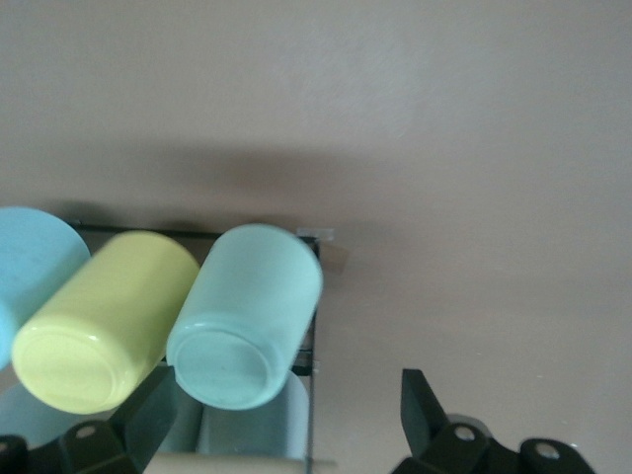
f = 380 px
Prompt: Between the surface at 504,425 and the surface at 415,237, what's the distance? (in meters) Tell me briefly.
Response: The straight-line distance between the surface at 504,425 and the surface at 415,237 is 0.230 m.

Prompt: Where along the depth axis is the surface at 504,425, counting from the camera? (in meters) Tell me briefly.
Response: In camera coordinates, the surface at 504,425 has a depth of 0.390 m.

Prompt: Between the surface at 485,211 and the surface at 413,131, what's the distance? (in meters) Tell me briefly.
Response: distance from the surface at 485,211 to the surface at 413,131 is roughly 0.092 m

